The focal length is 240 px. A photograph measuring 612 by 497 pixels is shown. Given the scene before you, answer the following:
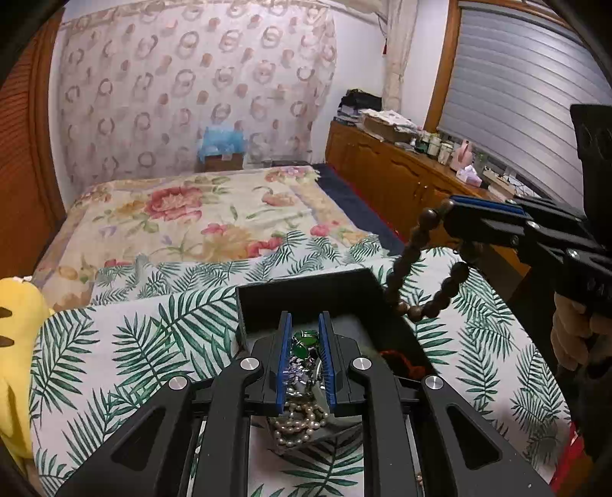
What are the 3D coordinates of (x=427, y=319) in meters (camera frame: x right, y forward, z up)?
(0.151, 0.260, -0.074)

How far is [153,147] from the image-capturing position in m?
1.38

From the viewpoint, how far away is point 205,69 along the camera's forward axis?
1.19 meters

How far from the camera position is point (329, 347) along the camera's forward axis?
0.09 metres

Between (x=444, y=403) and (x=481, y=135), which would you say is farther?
(x=481, y=135)

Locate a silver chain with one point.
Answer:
(297,377)

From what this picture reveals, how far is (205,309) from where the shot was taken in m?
0.22

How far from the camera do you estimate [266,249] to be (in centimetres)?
73.6

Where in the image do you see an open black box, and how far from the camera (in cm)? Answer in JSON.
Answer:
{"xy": [306, 293], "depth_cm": 21.0}

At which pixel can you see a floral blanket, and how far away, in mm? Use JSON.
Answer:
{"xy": [198, 213], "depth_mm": 843}

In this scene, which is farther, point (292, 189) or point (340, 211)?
point (292, 189)

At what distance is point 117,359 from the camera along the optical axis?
155mm

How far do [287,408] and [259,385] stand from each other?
115 mm

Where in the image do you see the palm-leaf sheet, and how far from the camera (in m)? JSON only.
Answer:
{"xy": [134, 344], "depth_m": 0.173}

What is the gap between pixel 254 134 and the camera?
5.649ft

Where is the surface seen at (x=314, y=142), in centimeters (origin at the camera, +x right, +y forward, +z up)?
(7.7, 200.1, 109.9)

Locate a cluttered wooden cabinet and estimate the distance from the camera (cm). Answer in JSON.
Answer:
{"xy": [402, 179], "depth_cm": 140.8}

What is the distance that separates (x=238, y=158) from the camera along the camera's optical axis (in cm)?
161.1

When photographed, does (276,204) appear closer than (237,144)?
Yes

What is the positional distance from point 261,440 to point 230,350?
87 millimetres

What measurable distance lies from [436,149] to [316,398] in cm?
181.7

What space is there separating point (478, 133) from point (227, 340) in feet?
6.31
